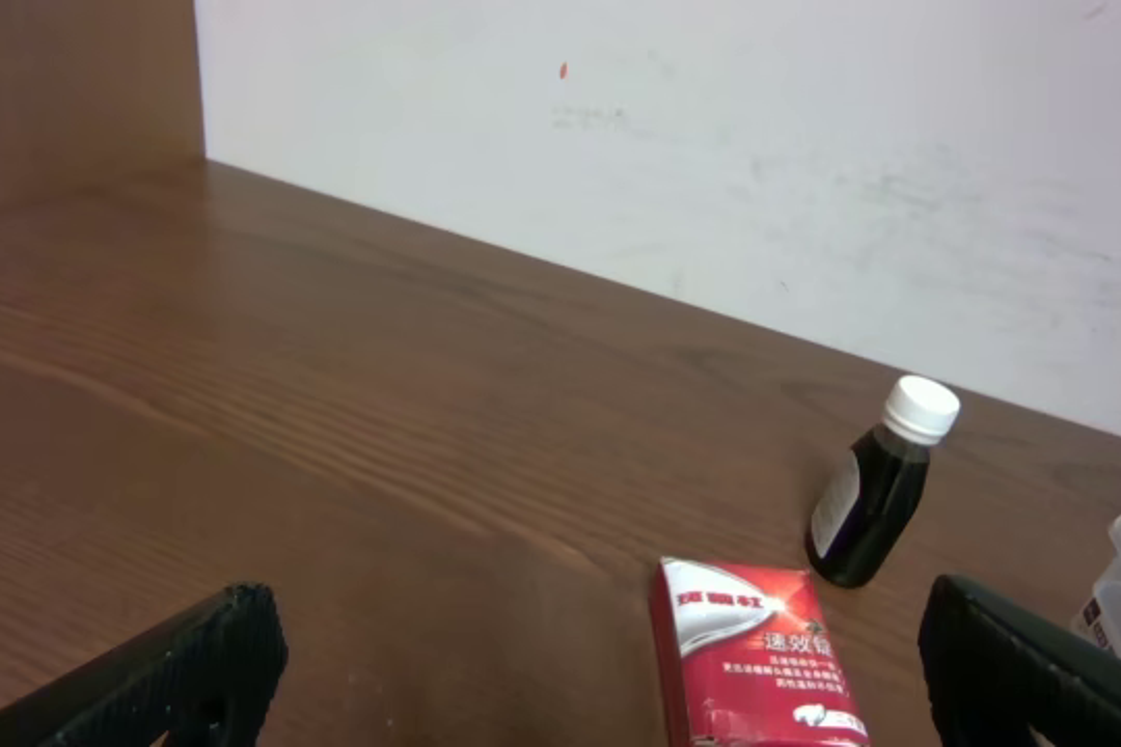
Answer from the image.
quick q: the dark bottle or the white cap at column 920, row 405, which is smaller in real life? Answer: white cap
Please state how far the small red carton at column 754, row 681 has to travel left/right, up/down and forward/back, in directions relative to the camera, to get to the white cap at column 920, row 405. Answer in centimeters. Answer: 9.1 to the right; 9.9 up; 6.0 forward
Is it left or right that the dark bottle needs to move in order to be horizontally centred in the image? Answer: left
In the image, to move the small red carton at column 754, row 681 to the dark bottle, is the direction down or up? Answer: up
